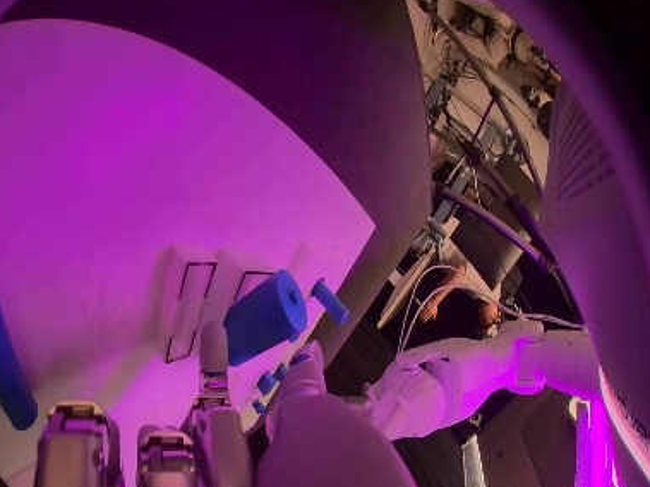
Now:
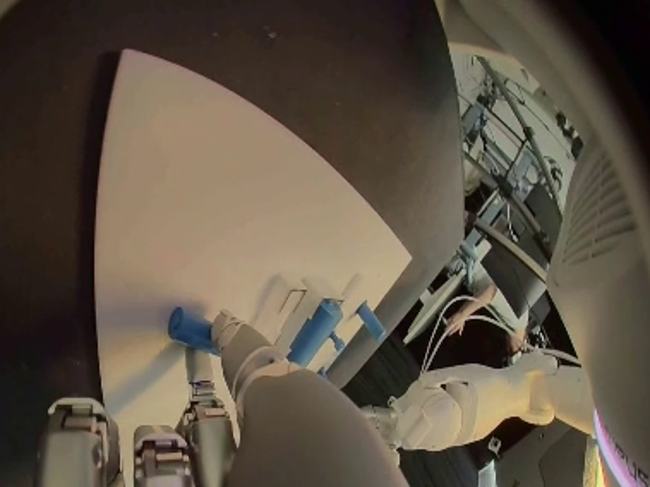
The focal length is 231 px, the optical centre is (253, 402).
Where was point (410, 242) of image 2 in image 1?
[373, 208]
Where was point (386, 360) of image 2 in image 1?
[360, 347]
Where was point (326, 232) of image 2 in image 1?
[241, 182]
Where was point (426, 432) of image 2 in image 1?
[405, 419]
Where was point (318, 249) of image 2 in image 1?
[232, 208]
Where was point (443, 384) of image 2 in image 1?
[422, 363]
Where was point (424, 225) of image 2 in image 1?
[387, 187]
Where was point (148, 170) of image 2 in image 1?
out of view
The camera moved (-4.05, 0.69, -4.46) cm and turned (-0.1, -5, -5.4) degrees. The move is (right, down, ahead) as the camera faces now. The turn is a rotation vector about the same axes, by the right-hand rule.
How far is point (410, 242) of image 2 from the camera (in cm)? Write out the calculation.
Match in image 1: (373, 208)
Lens distortion: too large to triangulate
Depth by eye: about 24.1 cm
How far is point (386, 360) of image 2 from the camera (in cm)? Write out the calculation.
Match in image 1: (360, 347)
Lens distortion: too large to triangulate
Depth by eye: about 181.0 cm
